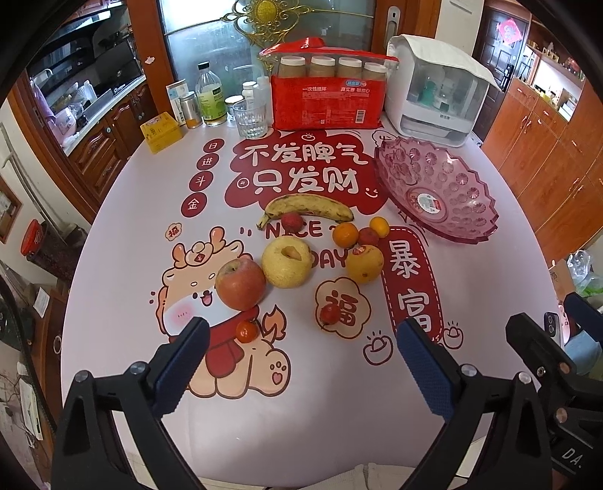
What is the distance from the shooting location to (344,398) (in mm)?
258

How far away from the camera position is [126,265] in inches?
13.69

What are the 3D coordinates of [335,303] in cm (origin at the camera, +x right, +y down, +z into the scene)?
(5.0, 6.8, 32.2)

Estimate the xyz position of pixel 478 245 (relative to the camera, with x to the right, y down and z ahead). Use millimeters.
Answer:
(363, -21, 371)

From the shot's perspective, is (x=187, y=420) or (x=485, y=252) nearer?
(x=187, y=420)

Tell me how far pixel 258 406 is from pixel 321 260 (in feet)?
0.760

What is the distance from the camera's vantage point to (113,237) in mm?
381

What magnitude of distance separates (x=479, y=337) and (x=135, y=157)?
0.930m

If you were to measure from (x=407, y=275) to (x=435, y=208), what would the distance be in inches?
6.94

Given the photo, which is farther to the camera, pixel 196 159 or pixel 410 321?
pixel 196 159

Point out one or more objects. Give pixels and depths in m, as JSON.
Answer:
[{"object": "yellow-orange fruit", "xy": [364, 263], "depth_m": 0.298}, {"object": "red paper-cup pack", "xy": [326, 91], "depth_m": 0.431}, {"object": "yellow pear", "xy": [288, 263], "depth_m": 0.288}, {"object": "white cabinet box", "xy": [437, 91], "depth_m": 0.404}, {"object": "banana", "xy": [308, 207], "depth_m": 0.371}, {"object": "yellow box", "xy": [160, 132], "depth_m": 0.491}]

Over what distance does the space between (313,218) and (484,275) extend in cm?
34.9

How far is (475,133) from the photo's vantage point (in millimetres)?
1993

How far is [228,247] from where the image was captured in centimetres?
36.6

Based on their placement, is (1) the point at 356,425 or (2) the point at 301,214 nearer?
(1) the point at 356,425

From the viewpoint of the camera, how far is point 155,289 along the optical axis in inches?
12.91

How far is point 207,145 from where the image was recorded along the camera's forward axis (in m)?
0.515

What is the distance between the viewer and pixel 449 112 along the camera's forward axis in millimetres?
430
